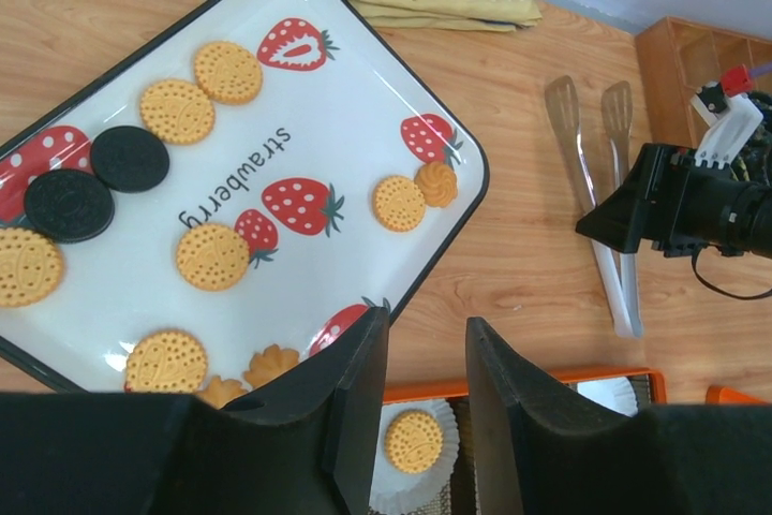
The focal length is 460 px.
**Question:** Seen from the camera, does reaching the golden cookie at <12, 258> from its right put the hand between the black cookie at <129, 155> and the golden cookie at <12, 258>?
(1) no
(2) yes
**Answer:** (2) yes

**Question:** If a scanner bar swept this photo starting at its right side, which would it pass over sooner, the black cookie at <129, 155> or the golden cookie at <12, 258>?
(1) the black cookie
(2) the golden cookie
**Answer:** (1) the black cookie

**Question:** Scanning upward from the bottom edge of the image, which of the golden cookie at <12, 258> or the black cookie at <129, 155> do you hit last?
(1) the black cookie
(2) the golden cookie
**Answer:** (1) the black cookie

